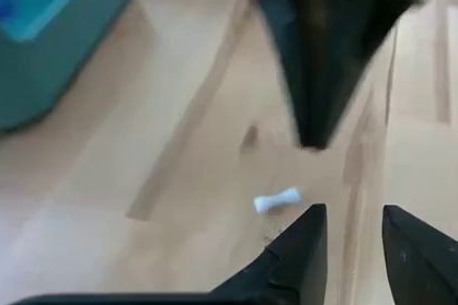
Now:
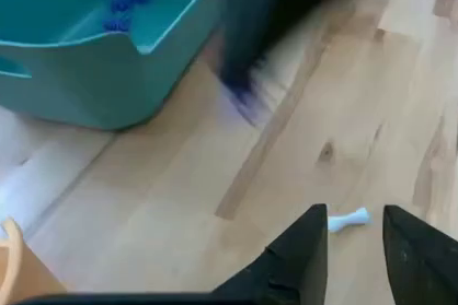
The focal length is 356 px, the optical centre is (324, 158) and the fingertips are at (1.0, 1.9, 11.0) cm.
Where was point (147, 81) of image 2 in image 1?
[35, 73]
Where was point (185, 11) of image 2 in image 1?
out of view
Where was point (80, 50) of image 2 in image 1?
out of view
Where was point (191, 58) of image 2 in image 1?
[91, 44]
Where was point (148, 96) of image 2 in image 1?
[39, 90]
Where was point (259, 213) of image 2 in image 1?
[178, 209]
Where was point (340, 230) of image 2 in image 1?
[268, 210]
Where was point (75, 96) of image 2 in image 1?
out of view
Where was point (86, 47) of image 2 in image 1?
out of view
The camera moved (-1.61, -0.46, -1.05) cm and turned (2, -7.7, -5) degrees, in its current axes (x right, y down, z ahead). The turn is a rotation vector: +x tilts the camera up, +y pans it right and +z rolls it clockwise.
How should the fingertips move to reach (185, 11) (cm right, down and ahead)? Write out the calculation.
Same point in image 1: out of view, so can't triangulate
Depth by eye ≈ 24.5 cm
Right of the camera = (x - centre x) · depth / focal length = (185 - 324) · 24.5 / 356 = -9.6 cm
Down from the camera = (y - centre y) · depth / focal length = (11 - 158) · 24.5 / 356 = -10.1 cm
From the fingertips = (right, down, depth) - fingertips = (-9.6, -10.1, 24.5) - (1.0, 1.9, 11.0) = (-10.6, -12.0, 13.5) cm
Between the fingers? no
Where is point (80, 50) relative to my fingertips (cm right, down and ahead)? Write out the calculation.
Same point in image 1: out of view, so can't triangulate
Depth by eye ≈ 17.7 cm
Right of the camera ≈ -12.3 cm
Down from the camera ≈ -5.4 cm
From the fingertips = (right, down, depth) - fingertips = (-12.3, -5.4, 17.7) - (1.0, 1.9, 11.0) = (-13.3, -7.3, 6.7) cm
Between the fingers? no
